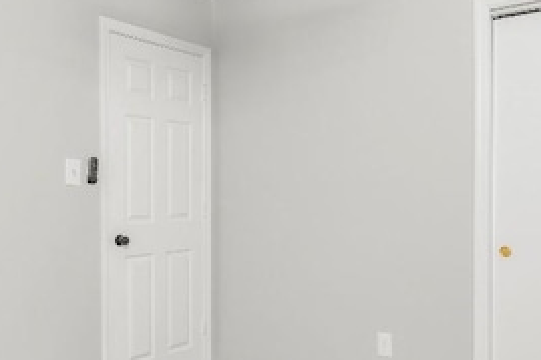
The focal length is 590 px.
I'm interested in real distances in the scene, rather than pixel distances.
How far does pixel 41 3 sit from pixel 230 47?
1330 millimetres

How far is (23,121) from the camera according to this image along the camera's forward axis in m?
2.72

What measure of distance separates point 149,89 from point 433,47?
1.58 meters

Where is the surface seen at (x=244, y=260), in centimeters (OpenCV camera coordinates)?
(-18, 52, 373)

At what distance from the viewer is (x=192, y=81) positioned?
374 cm

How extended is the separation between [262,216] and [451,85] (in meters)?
1.34

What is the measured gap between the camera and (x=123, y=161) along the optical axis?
128 inches

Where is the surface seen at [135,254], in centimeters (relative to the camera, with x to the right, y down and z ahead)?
(-78, 43, 330)

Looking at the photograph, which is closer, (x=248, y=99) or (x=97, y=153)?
(x=97, y=153)

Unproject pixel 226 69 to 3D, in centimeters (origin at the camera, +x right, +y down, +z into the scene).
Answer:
(-30, -72, 385)

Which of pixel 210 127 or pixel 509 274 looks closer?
pixel 509 274

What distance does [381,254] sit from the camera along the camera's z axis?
3.22 m

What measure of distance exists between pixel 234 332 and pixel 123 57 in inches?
72.5

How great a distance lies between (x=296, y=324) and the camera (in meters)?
3.50

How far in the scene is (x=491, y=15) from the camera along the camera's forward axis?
9.89ft

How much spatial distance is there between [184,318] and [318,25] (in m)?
1.96

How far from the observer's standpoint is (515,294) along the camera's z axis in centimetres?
292

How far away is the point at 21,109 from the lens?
8.89ft

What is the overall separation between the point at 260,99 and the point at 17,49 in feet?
4.93

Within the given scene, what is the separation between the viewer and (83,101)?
9.88ft
